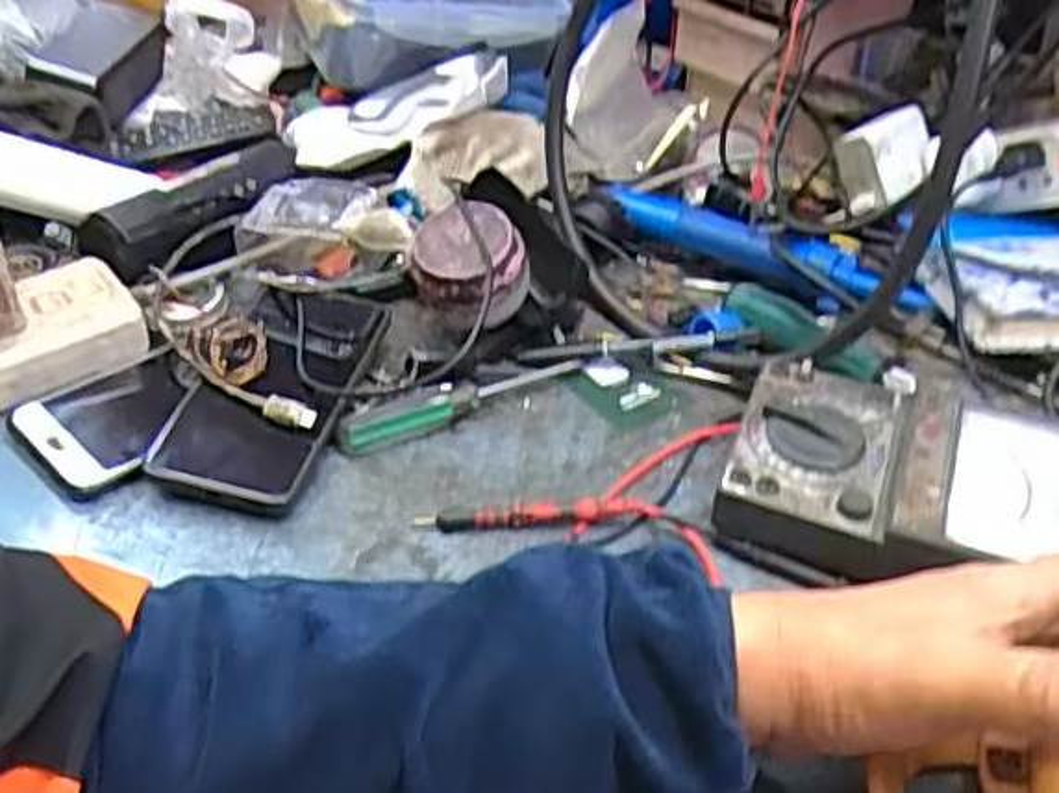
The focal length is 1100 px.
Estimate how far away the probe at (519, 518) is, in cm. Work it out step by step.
Opposite edges: (413, 522), (600, 511)
Real size parallel to the image plane ~ 9.0 cm
Size in the image = sqrt((600 - 413)**2 + (522 - 511)**2) = 187 px
Distance from the camera = focal length * real size / size in the image = 1100 * 9.0 / 187 = 52.9 cm
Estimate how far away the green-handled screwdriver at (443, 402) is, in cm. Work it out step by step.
Opposite edges: (336, 443), (577, 361)
Real size parallel to the image plane ~ 13.7 cm
Size in the image = sqrt((577 - 336)**2 + (443 - 361)**2) = 255 px
Distance from the camera = focal length * real size / size in the image = 1100 * 13.7 / 255 = 59.1 cm
